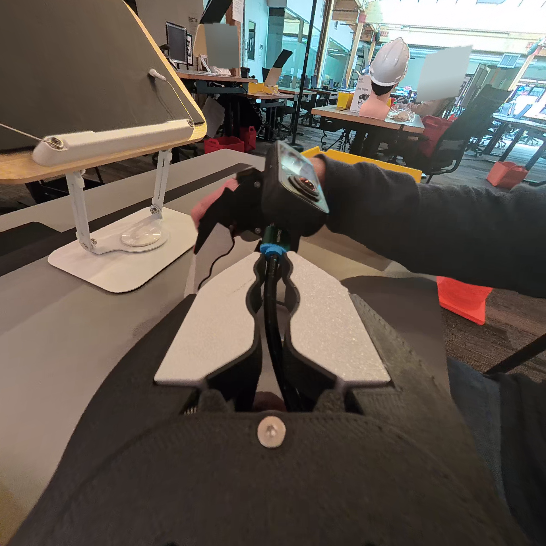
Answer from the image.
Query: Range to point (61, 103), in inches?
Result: Somewhere near 9.4 inches.
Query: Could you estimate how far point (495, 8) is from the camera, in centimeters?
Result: The camera is 450.4 centimeters from point (495, 8).
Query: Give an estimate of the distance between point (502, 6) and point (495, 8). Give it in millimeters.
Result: Around 108 millimeters.
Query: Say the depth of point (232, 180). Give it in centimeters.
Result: I'd say 21.6 centimeters.
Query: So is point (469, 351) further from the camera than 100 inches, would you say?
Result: No.
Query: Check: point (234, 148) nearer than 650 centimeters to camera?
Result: Yes.
